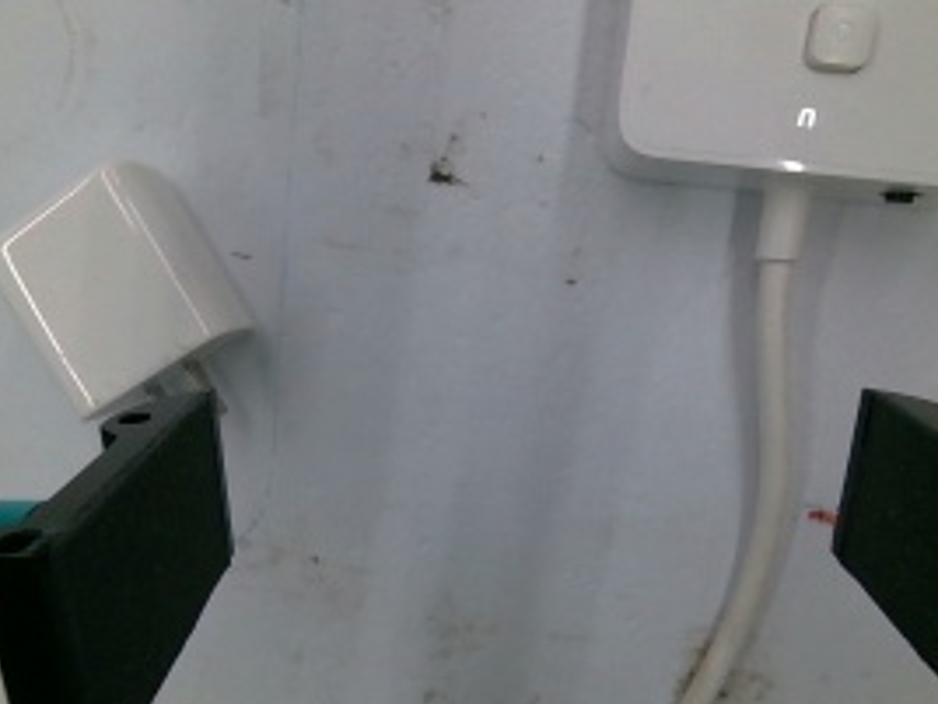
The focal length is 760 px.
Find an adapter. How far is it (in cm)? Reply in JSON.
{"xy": [117, 281], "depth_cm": 18.2}
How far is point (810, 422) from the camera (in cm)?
19.7
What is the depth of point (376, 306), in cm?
20.3
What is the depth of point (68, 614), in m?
0.069
